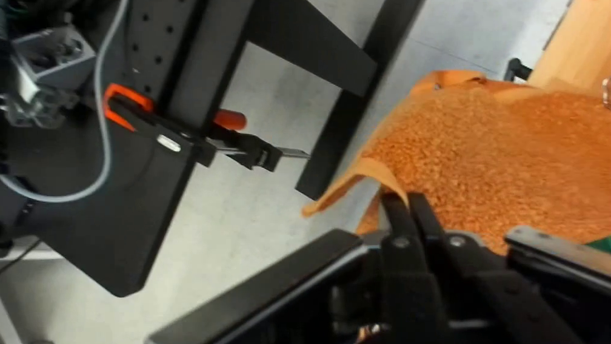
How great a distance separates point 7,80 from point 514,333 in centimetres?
40.4

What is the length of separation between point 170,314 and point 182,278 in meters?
0.112

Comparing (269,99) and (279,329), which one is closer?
(279,329)

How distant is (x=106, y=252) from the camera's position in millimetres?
401

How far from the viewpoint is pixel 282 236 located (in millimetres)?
1101

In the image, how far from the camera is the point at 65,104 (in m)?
0.387

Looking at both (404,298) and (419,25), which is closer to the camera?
(404,298)

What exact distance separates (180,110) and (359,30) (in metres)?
0.742

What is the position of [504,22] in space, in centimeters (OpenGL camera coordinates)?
(41.9, 31.5, -91.8)

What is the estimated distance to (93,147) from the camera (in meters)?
0.401

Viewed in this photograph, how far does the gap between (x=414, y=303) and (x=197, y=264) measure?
116.8cm

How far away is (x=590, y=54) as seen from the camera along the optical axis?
37.5cm

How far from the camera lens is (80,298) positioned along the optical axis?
135.0 cm

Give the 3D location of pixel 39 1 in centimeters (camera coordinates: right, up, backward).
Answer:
(-20.2, 13.0, -35.9)

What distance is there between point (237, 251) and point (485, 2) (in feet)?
2.700

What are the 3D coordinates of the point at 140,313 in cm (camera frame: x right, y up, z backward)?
(-45.6, -39.5, -126.8)

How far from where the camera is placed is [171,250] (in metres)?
1.222

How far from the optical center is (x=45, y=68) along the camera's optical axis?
37.2cm

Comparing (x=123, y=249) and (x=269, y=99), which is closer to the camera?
(x=123, y=249)

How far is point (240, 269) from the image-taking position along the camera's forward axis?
1.148 metres

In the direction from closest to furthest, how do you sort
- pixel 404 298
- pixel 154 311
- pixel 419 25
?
pixel 404 298
pixel 419 25
pixel 154 311

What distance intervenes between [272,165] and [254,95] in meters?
0.726

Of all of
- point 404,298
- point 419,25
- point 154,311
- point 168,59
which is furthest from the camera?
point 154,311
